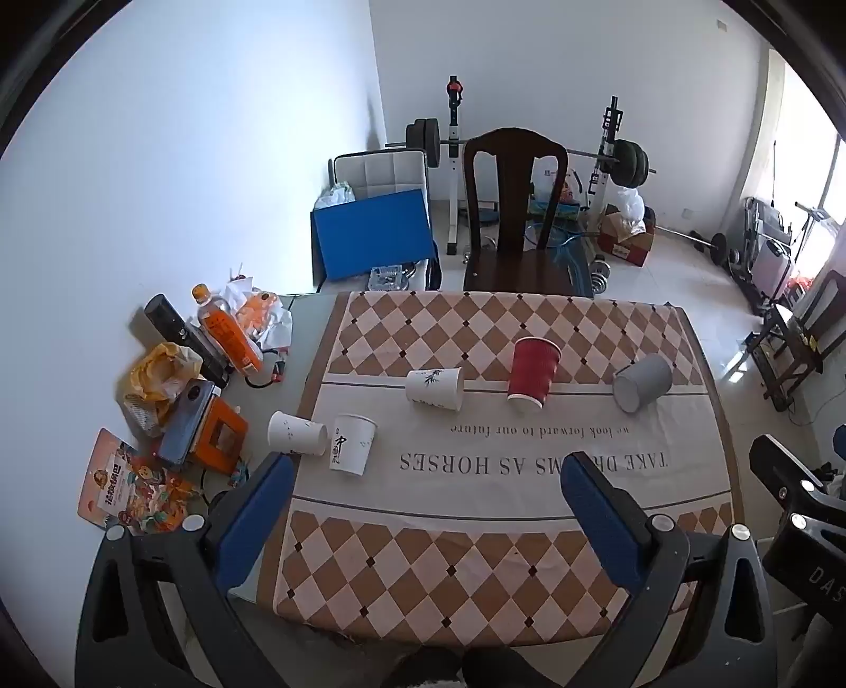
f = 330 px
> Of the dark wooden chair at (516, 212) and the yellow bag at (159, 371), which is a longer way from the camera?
The dark wooden chair, by depth.
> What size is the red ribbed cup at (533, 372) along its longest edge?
That's around 12.6 cm.
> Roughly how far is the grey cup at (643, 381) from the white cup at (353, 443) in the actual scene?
Roughly 49.9 cm.
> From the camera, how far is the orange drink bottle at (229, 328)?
Roughly 53.0 cm.
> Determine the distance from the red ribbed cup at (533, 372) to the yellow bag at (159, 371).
Somewhere around 66.0 cm.
